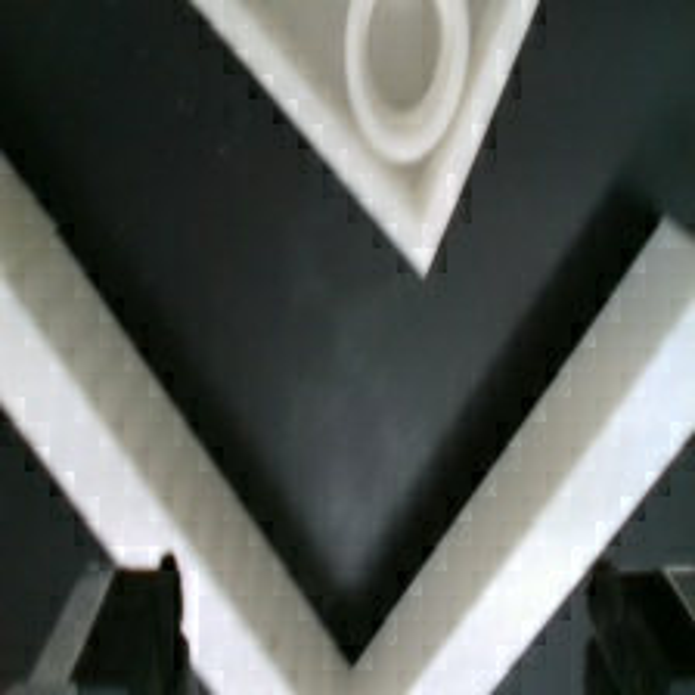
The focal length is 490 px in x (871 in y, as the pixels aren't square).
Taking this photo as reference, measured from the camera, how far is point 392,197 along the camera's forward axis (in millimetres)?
136

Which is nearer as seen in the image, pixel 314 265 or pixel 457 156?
pixel 457 156

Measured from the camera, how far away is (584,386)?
0.164 metres

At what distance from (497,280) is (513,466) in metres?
0.038

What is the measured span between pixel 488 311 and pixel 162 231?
0.374 ft

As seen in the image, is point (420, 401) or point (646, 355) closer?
point (646, 355)

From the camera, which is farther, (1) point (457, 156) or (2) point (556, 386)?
(2) point (556, 386)

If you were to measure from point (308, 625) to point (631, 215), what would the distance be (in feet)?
0.472

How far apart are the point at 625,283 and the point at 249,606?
144 millimetres

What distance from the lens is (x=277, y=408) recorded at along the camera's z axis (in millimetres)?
180

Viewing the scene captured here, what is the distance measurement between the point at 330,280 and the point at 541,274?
2.87 inches

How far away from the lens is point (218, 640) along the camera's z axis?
0.166 m

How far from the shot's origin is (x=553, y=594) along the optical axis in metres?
0.162

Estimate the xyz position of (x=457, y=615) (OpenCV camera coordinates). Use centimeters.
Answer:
(3.6, 5.3, 16.7)

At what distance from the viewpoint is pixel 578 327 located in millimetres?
173

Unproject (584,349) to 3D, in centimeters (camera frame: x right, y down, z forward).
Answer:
(8.1, 0.1, 17.1)

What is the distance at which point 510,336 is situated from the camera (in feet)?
0.571

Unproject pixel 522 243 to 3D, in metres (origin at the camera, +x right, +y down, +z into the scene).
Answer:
(0.058, -0.019, 0.167)

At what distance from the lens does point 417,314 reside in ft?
0.566

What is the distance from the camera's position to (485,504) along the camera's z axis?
7.04 inches

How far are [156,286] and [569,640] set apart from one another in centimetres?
17.8
